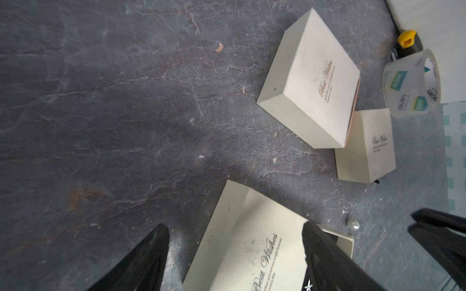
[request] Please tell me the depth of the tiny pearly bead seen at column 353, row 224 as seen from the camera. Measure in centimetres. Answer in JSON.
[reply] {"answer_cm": 21.4}
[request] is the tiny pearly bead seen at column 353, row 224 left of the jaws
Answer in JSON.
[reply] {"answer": false}
